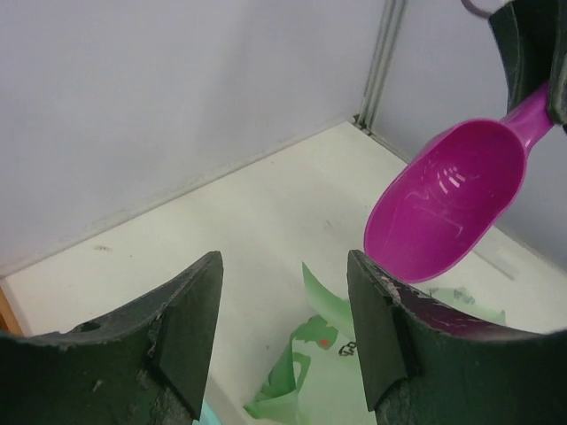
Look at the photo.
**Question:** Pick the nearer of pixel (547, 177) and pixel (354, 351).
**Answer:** pixel (354, 351)

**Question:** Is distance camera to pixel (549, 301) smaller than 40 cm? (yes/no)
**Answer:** no

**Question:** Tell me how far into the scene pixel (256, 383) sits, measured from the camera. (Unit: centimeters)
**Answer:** 48.7

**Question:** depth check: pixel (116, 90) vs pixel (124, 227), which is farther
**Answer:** pixel (124, 227)

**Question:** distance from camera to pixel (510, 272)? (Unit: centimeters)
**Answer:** 63.3

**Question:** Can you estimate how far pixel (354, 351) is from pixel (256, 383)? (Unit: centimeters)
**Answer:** 20.0

